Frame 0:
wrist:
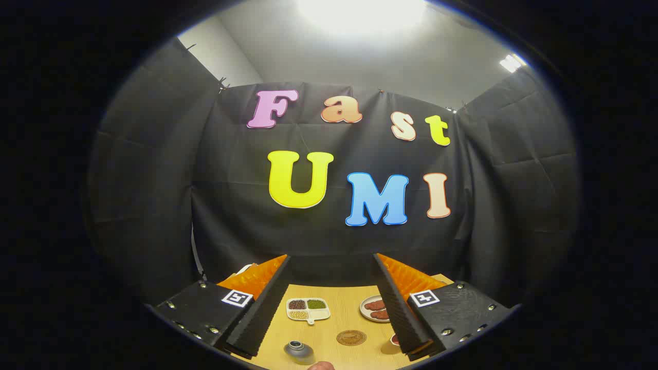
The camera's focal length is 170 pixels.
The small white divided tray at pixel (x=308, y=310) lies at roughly 464 millimetres from the camera.
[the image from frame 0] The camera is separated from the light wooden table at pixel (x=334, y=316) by 449 millimetres.
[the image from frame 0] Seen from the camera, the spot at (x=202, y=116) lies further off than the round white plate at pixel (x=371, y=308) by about 214 millimetres.
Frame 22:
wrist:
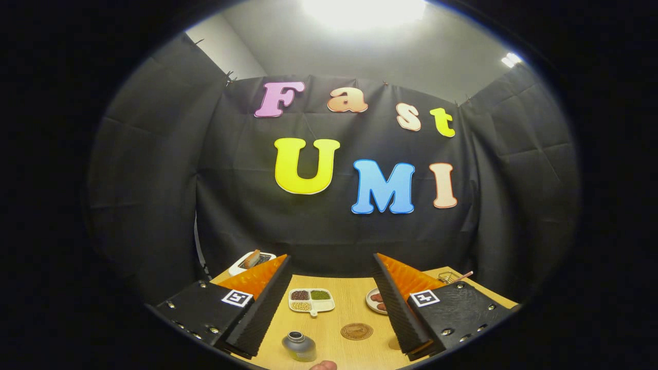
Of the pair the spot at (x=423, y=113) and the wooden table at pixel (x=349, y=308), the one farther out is the spot at (x=423, y=113).
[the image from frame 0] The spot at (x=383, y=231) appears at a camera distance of 777 millimetres.
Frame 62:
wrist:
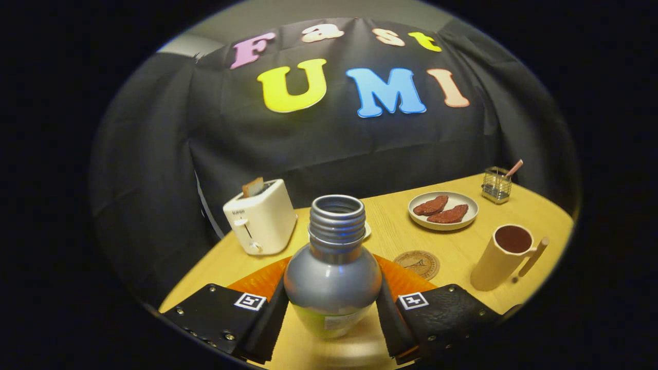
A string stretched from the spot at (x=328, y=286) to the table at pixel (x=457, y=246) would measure 328 millimetres.
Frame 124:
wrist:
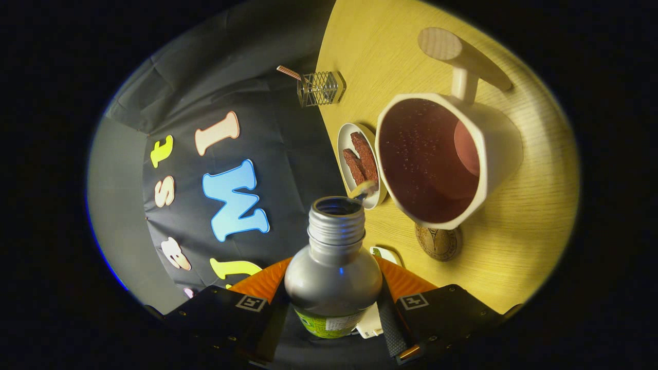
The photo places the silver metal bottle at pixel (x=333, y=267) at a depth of 89 millimetres.
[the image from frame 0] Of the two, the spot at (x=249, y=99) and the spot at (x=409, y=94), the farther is the spot at (x=409, y=94).
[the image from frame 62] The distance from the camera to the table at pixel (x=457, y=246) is 265 millimetres.
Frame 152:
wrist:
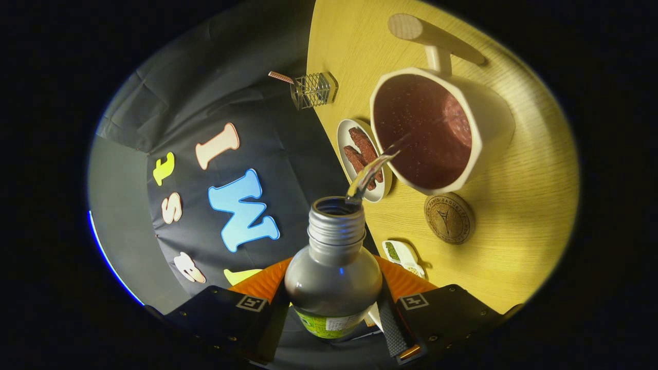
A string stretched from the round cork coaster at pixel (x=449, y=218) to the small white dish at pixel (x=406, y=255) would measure 186 millimetres.
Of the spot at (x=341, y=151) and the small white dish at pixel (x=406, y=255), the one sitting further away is the spot at (x=341, y=151).
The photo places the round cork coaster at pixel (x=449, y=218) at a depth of 173 millimetres.
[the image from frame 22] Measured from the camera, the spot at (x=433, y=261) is 750 millimetres away.
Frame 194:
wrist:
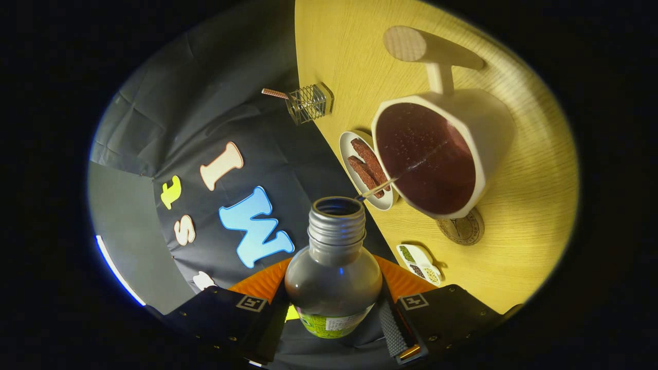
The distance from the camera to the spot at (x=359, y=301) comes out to 82 millimetres.
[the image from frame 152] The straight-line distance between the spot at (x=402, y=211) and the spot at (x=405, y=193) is 54 millimetres.
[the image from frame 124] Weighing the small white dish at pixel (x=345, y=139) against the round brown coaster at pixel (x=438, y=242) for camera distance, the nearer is the round brown coaster.
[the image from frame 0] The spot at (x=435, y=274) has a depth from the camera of 768 millimetres.
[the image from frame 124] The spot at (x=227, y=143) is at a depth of 613 millimetres.
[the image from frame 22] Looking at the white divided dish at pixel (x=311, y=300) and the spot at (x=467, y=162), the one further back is the spot at (x=467, y=162).
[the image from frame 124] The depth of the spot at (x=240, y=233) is 583 millimetres.
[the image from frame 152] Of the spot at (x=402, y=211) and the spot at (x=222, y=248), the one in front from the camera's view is the spot at (x=402, y=211).
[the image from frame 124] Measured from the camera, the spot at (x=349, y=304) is 80 millimetres away.
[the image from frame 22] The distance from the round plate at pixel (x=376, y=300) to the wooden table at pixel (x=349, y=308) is 103 millimetres.
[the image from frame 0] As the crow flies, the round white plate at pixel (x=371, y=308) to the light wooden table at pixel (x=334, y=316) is 142 millimetres.
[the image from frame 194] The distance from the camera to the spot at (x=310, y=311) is 83 millimetres.
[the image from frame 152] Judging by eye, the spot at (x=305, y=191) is 623 millimetres from the camera.
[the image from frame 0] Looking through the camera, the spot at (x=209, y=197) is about 702 millimetres away.
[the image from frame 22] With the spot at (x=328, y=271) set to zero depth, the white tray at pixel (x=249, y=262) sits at -287 millimetres.
